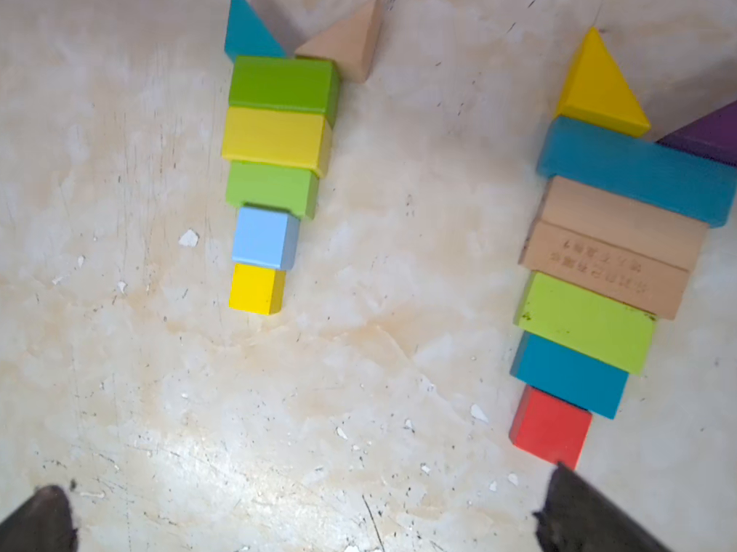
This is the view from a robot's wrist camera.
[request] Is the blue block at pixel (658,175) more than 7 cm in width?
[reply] Nope.
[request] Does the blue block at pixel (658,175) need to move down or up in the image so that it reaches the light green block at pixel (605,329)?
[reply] Down.
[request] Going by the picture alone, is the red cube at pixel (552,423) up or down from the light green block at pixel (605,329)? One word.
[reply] Down.
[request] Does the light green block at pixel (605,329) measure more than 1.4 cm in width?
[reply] Yep.
